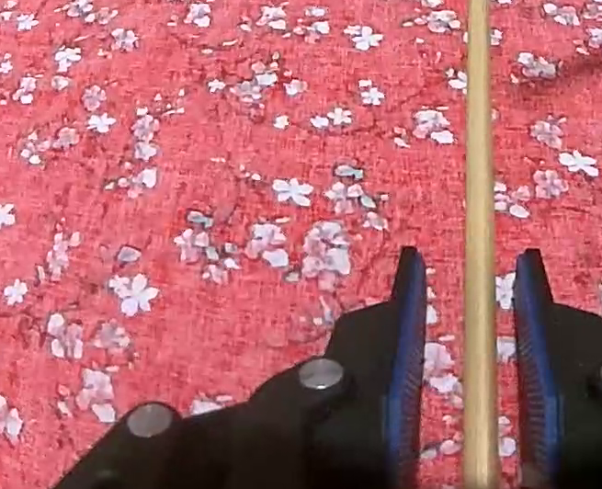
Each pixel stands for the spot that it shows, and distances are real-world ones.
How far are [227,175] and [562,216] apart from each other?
90mm

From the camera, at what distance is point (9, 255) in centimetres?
15.1

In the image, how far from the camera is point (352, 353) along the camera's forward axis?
90mm

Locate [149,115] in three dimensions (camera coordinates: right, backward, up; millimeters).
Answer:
(-48, -168, 37)

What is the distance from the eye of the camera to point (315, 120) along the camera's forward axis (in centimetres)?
15.9

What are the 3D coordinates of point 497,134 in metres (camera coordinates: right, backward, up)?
(0.054, -0.148, 0.030)

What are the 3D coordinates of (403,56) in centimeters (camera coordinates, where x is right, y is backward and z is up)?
(3.1, -16.7, 5.8)

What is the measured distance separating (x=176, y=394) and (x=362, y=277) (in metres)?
0.05

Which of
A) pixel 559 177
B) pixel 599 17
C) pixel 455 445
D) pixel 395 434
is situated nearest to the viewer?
pixel 395 434

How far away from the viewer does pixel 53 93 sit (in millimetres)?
180

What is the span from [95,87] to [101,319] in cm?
8.1

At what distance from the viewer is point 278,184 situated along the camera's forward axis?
0.492ft

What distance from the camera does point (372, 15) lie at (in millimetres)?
178

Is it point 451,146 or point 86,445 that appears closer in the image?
point 86,445

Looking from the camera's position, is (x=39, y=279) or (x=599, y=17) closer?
(x=39, y=279)

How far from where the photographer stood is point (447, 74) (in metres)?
0.16

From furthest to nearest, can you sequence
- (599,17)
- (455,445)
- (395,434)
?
1. (599,17)
2. (455,445)
3. (395,434)

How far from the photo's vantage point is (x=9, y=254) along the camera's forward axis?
0.15 metres

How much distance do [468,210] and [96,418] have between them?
0.341 ft

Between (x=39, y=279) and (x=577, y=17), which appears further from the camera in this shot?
(x=577, y=17)

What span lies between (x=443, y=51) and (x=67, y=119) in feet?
0.41

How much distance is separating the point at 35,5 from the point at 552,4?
210 millimetres

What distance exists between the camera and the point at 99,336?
0.445 ft
